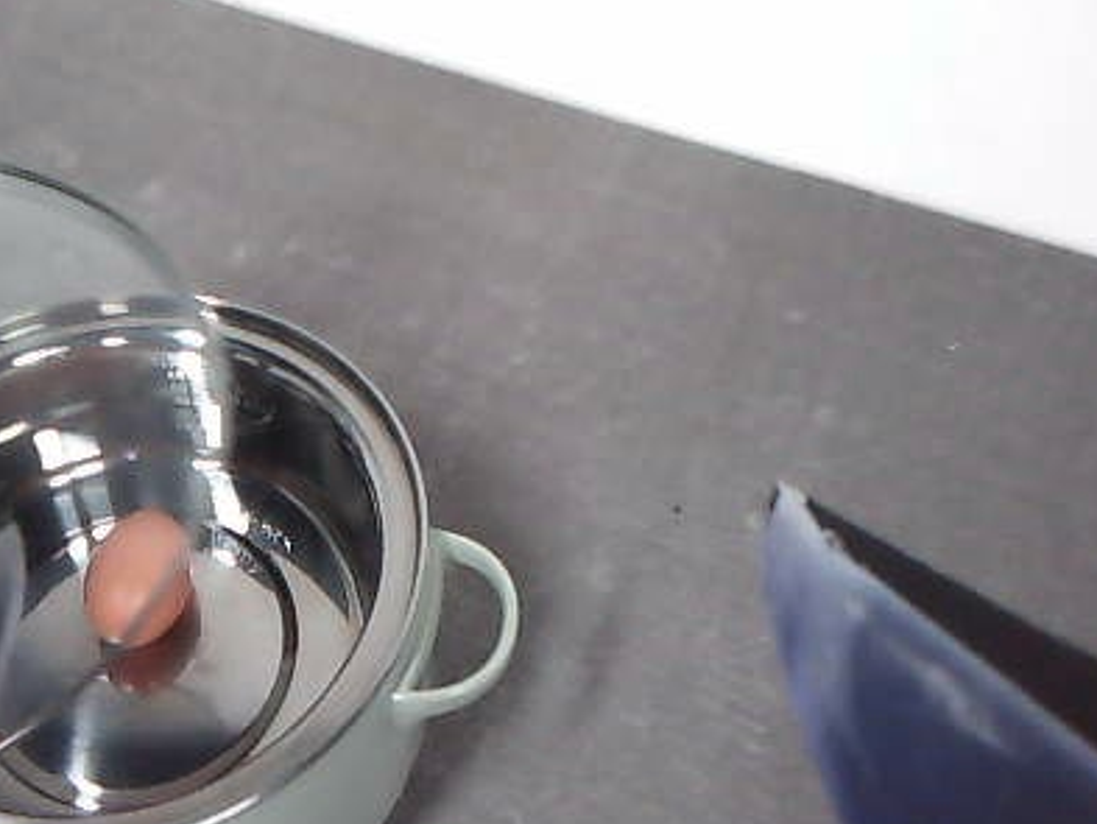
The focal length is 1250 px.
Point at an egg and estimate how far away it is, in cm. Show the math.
Position in the image: (135, 587)
Edges: (138, 512), (138, 646)
Size in pixels = 646 - 512 = 134 px
True size ≈ 5.3 cm
Distance = focal length · true size / size in pixels = 1250 · 5.3 / 134 = 49.4 cm
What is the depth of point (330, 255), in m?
0.762
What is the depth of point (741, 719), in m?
0.564
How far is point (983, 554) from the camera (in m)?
0.628
